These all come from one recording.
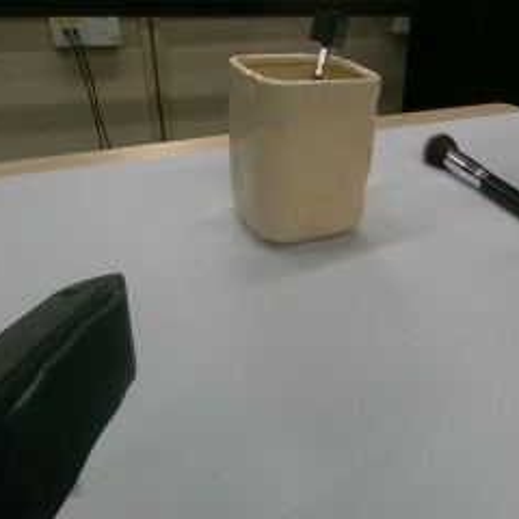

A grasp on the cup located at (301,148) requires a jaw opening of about 93 mm.
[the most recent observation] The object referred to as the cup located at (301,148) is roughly 133 mm long.
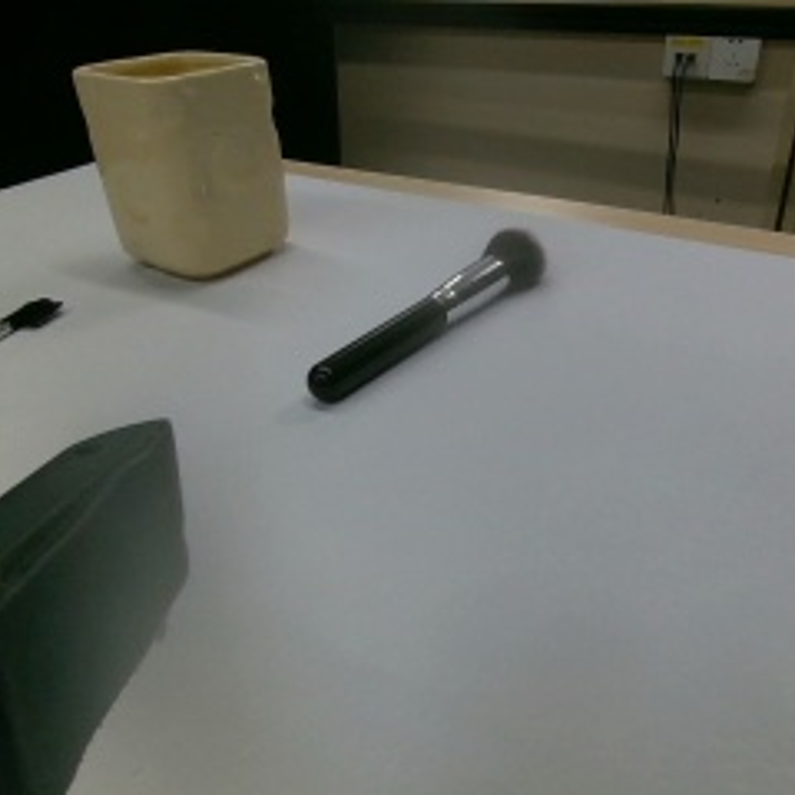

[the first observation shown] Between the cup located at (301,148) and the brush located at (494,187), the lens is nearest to the cup.
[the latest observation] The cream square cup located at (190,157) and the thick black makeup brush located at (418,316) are 153 mm apart.
